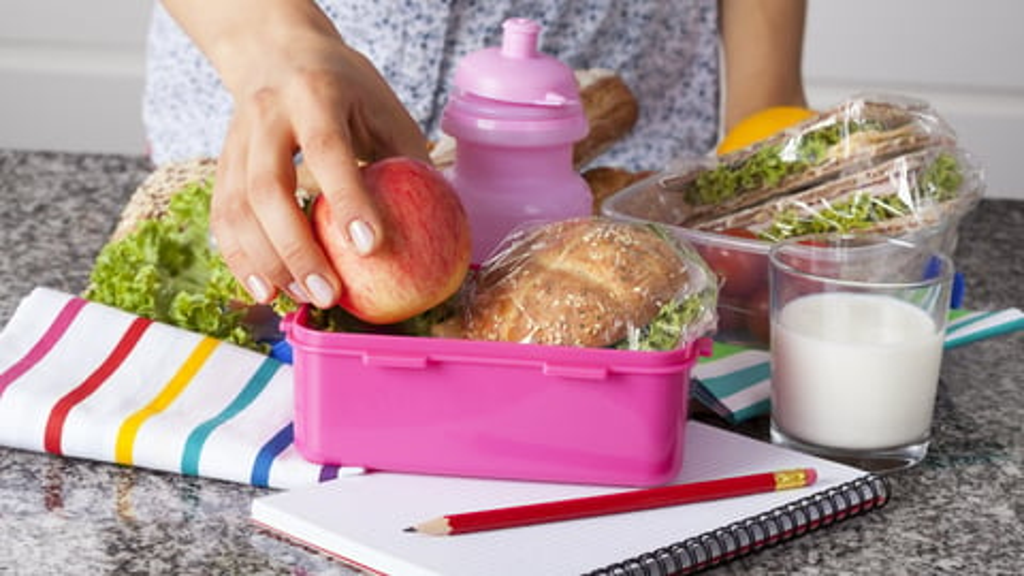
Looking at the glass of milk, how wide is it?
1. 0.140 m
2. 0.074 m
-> 2
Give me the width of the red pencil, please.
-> 0.007 m
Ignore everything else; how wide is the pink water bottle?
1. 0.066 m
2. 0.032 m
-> 1
